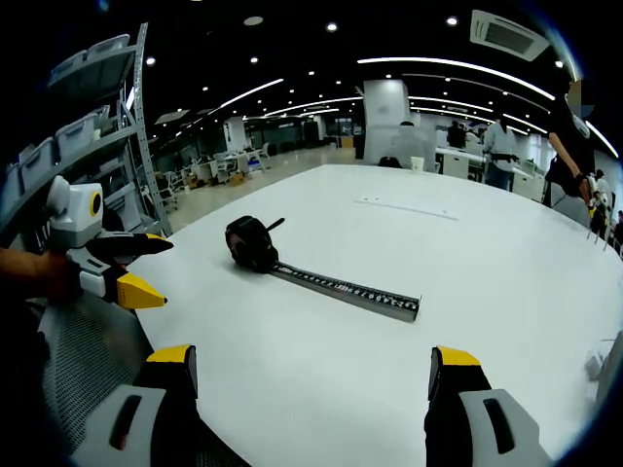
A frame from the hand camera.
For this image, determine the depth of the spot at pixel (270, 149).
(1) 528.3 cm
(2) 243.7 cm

1

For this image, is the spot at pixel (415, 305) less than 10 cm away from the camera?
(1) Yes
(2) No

2

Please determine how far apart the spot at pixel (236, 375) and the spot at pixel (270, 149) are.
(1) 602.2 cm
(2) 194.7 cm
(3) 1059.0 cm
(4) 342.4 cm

1

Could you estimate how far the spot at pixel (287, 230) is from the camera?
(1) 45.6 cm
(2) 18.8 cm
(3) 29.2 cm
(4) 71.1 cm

1

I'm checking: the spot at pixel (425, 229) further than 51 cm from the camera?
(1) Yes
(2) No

2

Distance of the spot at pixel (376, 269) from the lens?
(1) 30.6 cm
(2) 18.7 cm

1

